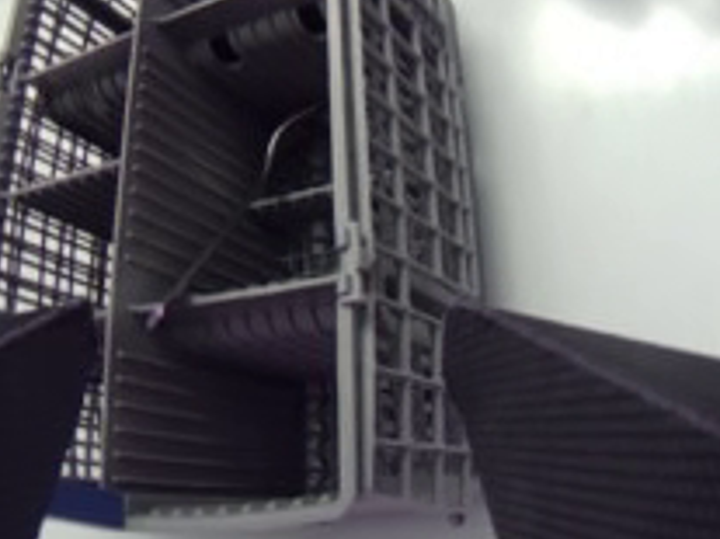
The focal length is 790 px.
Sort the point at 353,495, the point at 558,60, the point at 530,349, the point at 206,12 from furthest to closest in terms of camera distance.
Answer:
the point at 558,60, the point at 206,12, the point at 353,495, the point at 530,349

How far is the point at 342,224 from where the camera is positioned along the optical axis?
0.193 meters

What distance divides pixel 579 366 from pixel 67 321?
0.200 feet

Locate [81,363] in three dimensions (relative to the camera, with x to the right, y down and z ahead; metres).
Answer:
(-0.036, 0.013, 0.100)

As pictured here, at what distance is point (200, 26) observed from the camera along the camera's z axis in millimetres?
252

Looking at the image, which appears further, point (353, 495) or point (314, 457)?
point (314, 457)

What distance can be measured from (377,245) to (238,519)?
0.077 meters

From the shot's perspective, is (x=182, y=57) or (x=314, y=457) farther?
(x=314, y=457)

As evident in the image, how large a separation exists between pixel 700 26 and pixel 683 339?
11.9 centimetres

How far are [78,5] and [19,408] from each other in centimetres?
27.3

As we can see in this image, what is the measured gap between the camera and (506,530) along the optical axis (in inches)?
3.81

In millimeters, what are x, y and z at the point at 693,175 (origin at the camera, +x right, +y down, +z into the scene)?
(121, -30, 267)

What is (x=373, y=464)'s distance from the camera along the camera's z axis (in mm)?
181

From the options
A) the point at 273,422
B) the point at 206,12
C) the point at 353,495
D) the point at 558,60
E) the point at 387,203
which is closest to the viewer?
the point at 353,495

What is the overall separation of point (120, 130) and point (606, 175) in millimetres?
188

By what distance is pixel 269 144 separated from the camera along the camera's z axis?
0.297 metres

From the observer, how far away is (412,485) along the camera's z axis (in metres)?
0.199

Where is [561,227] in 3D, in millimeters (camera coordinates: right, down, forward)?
(75, -14, 286)

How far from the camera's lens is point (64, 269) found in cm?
28.0

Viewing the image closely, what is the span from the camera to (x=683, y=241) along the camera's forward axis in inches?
10.37

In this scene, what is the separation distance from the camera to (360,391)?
0.604ft

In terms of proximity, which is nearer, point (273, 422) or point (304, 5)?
point (304, 5)

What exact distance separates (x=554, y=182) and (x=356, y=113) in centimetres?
11.3
